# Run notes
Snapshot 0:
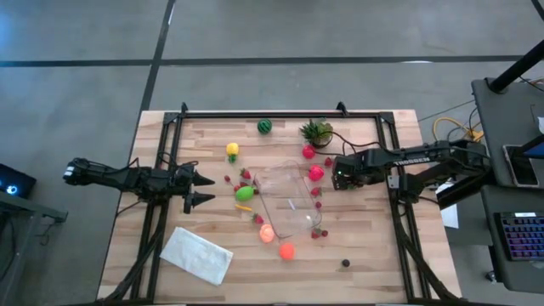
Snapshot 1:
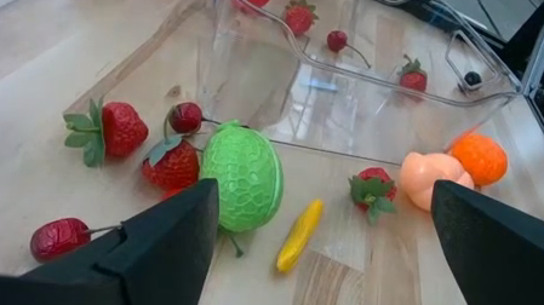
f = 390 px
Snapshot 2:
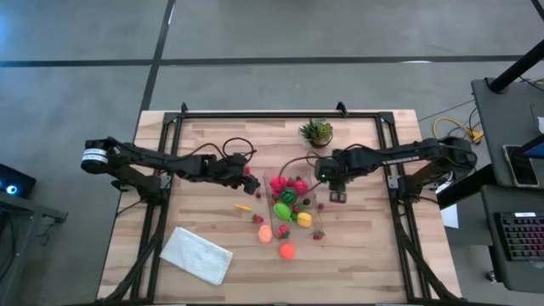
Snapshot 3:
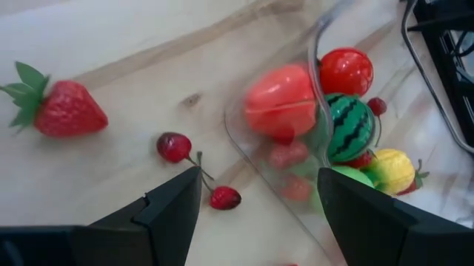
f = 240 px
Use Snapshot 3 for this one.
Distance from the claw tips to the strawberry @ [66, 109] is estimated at 10.3 cm.
